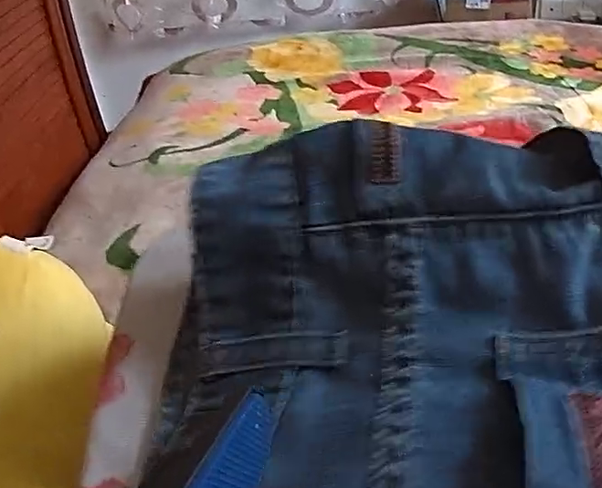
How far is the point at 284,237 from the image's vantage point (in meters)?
0.22

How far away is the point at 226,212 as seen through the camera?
220mm

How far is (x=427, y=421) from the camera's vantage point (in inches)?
6.34

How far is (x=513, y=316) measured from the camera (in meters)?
0.18

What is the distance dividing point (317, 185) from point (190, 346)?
0.09 meters

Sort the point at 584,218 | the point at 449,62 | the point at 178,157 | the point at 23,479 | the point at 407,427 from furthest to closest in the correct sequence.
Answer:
the point at 449,62 > the point at 178,157 > the point at 23,479 > the point at 584,218 > the point at 407,427

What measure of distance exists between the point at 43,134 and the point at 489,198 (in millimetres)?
923

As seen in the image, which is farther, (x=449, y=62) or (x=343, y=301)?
(x=449, y=62)

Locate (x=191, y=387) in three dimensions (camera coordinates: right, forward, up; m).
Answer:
(-0.045, 0.216, -0.055)

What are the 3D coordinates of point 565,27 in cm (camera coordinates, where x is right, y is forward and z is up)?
(61.3, 118.9, 53.6)

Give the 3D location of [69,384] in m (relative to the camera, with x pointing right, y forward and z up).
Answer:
(-0.193, 0.424, -0.109)

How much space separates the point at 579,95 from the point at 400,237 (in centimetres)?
89.1

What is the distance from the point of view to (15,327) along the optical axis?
40.0 centimetres

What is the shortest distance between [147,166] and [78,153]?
0.31 m

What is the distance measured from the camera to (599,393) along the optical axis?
0.15 meters

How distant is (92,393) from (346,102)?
28.48 inches

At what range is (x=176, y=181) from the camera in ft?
2.54

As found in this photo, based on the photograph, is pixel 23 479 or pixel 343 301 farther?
pixel 23 479

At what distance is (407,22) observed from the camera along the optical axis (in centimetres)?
185.3

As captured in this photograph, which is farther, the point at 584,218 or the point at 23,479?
the point at 23,479

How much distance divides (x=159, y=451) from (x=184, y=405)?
0.069ft

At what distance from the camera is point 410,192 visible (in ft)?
0.70

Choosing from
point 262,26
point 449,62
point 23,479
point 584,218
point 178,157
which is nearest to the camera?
point 584,218
